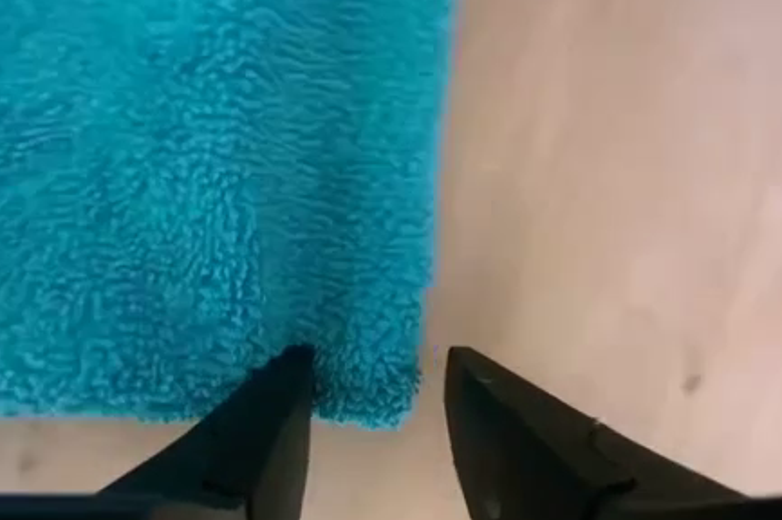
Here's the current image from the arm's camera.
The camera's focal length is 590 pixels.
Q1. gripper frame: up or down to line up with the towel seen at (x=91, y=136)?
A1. Up.

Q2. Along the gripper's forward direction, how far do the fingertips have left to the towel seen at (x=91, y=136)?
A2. 13 mm.

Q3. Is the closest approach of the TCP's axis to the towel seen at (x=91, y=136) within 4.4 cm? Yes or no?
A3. No.

